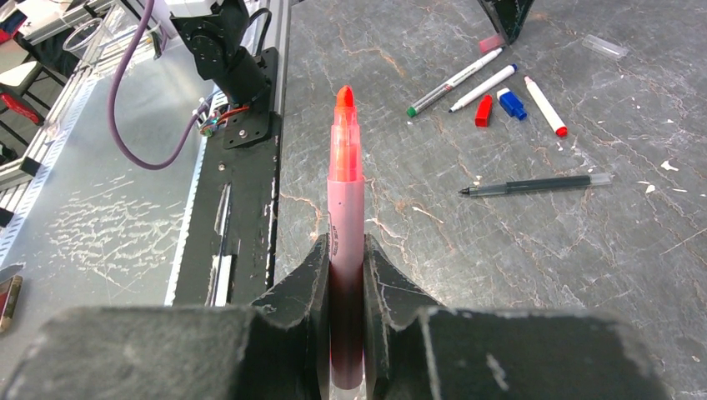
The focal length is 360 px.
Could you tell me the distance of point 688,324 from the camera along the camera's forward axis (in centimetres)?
22.8

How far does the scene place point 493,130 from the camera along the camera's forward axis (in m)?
0.355

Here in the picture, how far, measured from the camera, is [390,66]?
46.2cm

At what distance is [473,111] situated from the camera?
14.80 inches

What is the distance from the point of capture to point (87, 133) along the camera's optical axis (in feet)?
2.171

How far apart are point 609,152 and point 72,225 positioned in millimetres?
670

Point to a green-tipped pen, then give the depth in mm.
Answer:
[454, 82], 398 mm

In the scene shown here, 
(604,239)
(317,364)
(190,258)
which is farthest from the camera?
(190,258)

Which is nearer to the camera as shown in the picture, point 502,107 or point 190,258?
point 502,107

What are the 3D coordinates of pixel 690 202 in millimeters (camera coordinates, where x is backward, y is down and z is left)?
(-262, 1, -248)

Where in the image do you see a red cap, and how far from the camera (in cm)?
(483, 111), 35.6 cm

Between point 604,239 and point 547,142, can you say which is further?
point 547,142

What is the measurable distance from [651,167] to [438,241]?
0.579ft

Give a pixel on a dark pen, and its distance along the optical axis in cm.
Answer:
(538, 184), 30.6 cm

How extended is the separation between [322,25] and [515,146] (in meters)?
0.386

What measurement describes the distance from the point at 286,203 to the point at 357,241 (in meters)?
0.302

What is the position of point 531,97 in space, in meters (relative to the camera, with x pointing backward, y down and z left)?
(-0.359, -0.104, -0.180)

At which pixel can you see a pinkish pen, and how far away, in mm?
(344, 158), 102 mm

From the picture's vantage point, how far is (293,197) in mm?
404

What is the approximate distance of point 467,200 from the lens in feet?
1.071

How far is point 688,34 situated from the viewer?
33.4 cm
